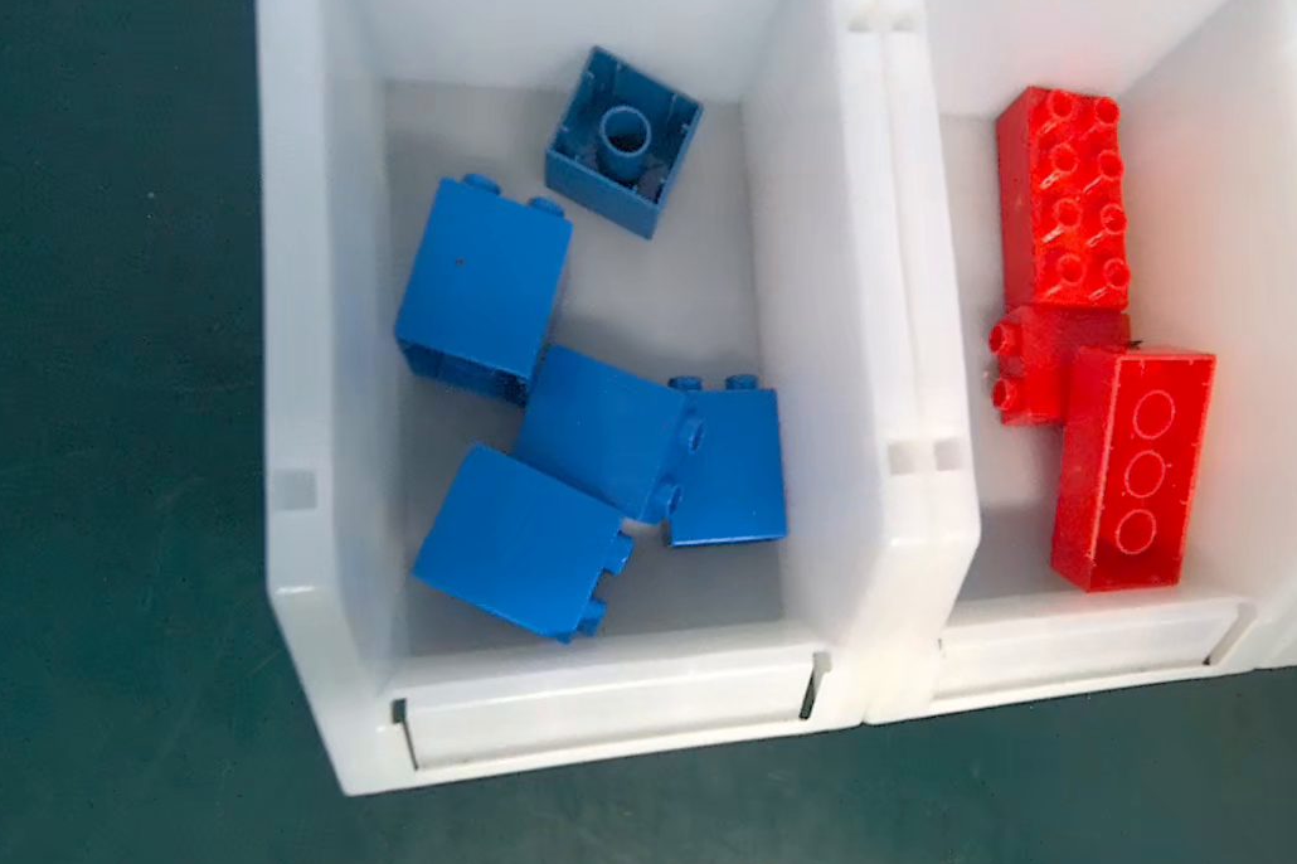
Q: Which sideways nudge to the blue brick at (615, 156) is the risky one with the small red plastic lego brick at (1135, 428) nearby, right or left from the camera's view?
A: right
Q: In a y-up frame laid over the photo, is the y component of the offset vector from the blue brick at (615, 156) toward the small red plastic lego brick at (1135, 428) positive or negative?
A: negative
Q: Suppose the small red plastic lego brick at (1135, 428) is rotated so it points at the blue brick at (615, 156). Does it then point left or right in the camera's view?
A: left
